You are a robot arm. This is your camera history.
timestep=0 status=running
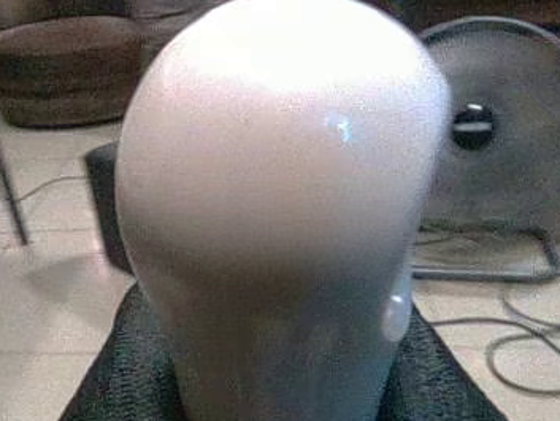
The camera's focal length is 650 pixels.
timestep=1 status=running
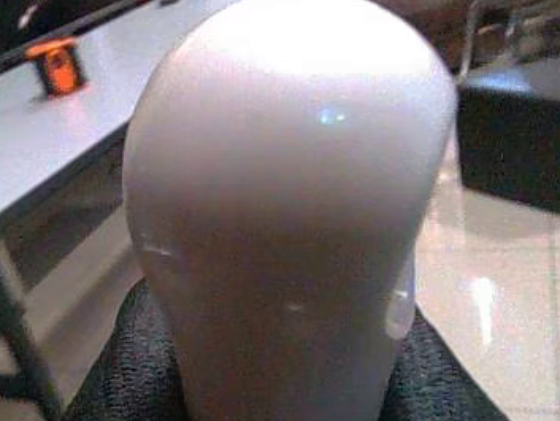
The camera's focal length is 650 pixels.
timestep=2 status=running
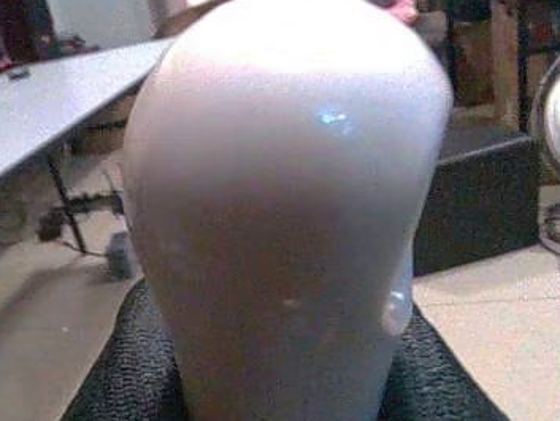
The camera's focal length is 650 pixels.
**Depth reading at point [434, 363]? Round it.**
approximately 7 cm

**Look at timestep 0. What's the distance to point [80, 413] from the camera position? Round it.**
approximately 6 cm

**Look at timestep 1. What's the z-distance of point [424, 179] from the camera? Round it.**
approximately 7 cm

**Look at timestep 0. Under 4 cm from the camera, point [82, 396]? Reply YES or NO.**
NO

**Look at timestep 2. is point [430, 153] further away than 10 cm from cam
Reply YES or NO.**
NO

